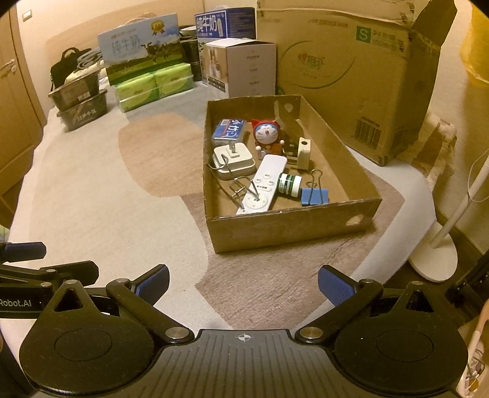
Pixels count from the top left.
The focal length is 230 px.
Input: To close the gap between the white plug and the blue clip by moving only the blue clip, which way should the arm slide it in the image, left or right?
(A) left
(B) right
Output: A
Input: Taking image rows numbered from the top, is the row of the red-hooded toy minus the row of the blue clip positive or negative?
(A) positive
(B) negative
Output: B
